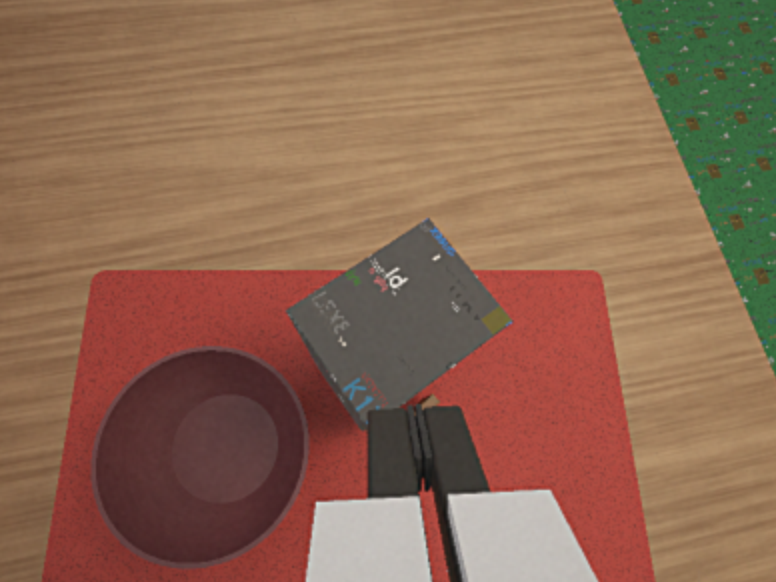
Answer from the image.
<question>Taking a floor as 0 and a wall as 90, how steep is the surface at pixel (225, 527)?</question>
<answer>About 56°</answer>
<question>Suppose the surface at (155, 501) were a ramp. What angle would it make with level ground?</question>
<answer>About 55°</answer>
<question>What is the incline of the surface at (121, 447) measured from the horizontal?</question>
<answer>About 69°</answer>
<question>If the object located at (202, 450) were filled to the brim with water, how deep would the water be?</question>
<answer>About 0.056 m</answer>
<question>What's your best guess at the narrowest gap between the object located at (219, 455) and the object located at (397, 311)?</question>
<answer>About 0.025 m</answer>
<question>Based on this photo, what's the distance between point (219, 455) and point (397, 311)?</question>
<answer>About 0.246 m</answer>
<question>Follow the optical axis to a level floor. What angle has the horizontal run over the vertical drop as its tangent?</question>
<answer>About 19°</answer>
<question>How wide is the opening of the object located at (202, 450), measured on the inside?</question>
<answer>About 0.145 m</answer>
